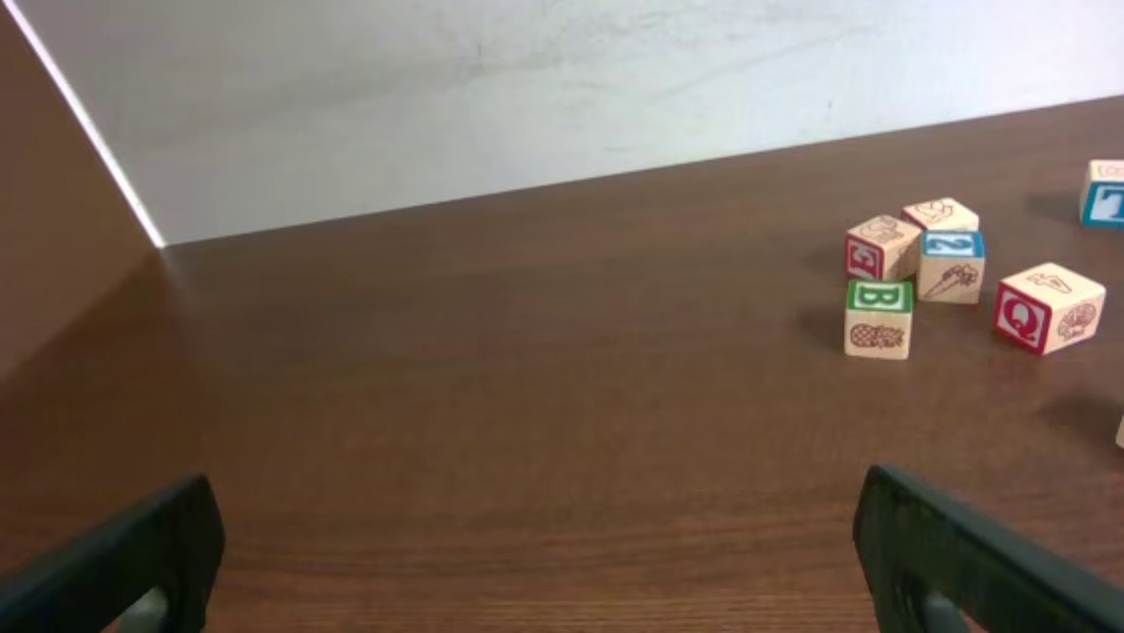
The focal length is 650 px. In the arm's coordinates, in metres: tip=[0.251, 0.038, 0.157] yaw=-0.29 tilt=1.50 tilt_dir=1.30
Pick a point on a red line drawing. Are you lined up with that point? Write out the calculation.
Red line drawing: at (871, 336)
Spot straight below the gripper: below the picture
Error right in the picture ~ 0.142 m
Error up in the picture ~ 0.209 m
Picture right, in the arm's axes = (cos(yaw), sin(yaw)) = (cos(-0.29), sin(-0.29)) = (0.958, -0.286)
Picture up, in the arm's axes = (-sin(yaw), cos(yaw)) = (0.286, 0.958)
Move = error right * picture right + error up * picture up = 0.142 * (0.958, -0.286) + 0.209 * (0.286, 0.958) = (0.196, 0.160) m
Target = tip + move = (0.251, 0.038) + (0.196, 0.160) = (0.447, 0.198) m
Length of the move = sqrt(0.196**2 + 0.160**2) = 0.253 m
Lined up (within 0.02 m)? 0.253 >= 0.02, so no
